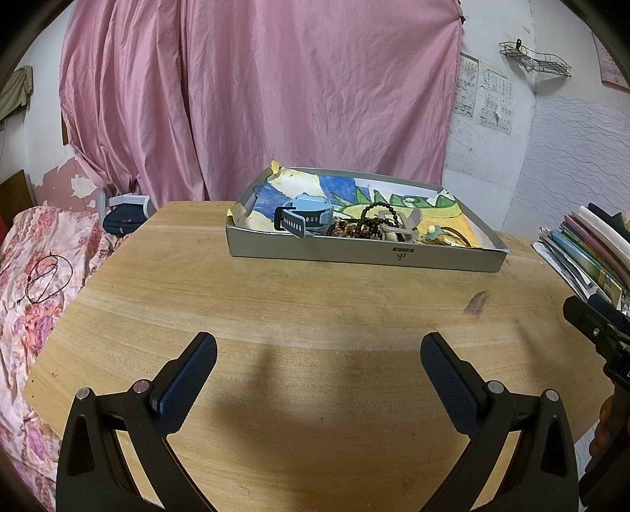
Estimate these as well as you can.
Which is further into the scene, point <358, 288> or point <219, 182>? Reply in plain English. The more distant is point <219, 182>.
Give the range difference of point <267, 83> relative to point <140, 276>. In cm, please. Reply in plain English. About 45 cm further away.
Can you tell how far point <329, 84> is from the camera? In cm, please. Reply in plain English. Around 64 cm.
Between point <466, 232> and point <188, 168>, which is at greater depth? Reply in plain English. I'd go with point <188, 168>.
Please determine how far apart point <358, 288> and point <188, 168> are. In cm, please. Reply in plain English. About 75 cm apart.
